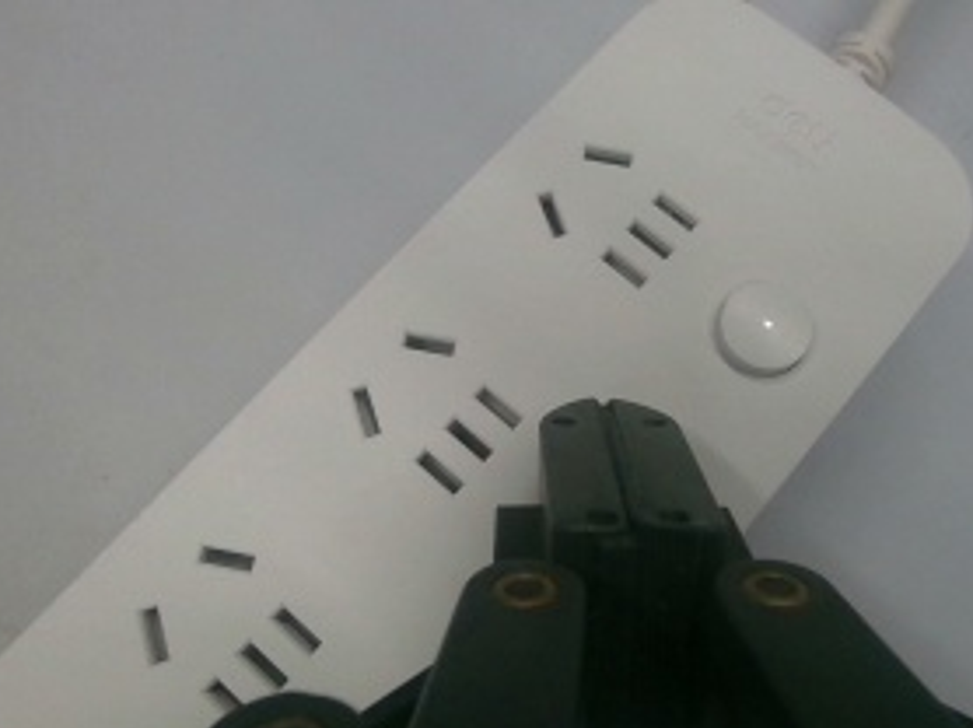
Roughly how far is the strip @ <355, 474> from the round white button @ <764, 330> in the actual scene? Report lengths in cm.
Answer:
6.4 centimeters
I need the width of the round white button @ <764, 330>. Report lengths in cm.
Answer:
1.4 centimeters
